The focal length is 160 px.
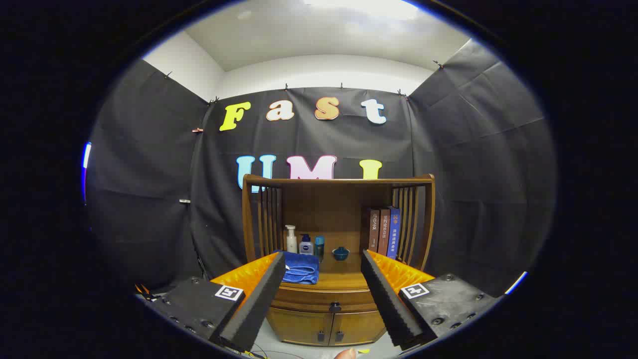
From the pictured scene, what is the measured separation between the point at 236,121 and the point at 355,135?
0.996 metres

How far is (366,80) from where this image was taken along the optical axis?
1.228m

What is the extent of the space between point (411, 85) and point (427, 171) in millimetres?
1146

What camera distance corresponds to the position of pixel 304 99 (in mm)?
1165

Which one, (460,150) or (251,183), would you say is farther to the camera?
(460,150)

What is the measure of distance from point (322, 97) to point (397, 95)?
27.40 inches

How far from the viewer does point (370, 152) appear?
3.533 ft

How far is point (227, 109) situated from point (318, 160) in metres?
1.068

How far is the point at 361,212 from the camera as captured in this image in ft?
2.420

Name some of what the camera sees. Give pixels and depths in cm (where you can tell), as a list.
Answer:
- counter (344, 279): 47.0 cm
- small dark bowl (341, 254): 62.4 cm
- wooden cabinet (324, 319)
- folded blue towel (300, 269): 46.3 cm

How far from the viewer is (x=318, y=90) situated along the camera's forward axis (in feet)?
3.884

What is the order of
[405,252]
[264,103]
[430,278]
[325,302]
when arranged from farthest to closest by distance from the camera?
[264,103] → [405,252] → [325,302] → [430,278]

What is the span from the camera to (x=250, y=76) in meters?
1.285

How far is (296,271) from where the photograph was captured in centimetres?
45.3

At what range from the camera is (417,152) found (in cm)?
104.4

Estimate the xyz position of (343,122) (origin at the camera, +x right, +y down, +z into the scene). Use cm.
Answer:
(15.3, -53.8, 112.2)

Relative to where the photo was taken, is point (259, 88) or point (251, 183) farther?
point (259, 88)

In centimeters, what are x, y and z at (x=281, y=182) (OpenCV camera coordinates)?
(-11.2, -1.2, 43.4)
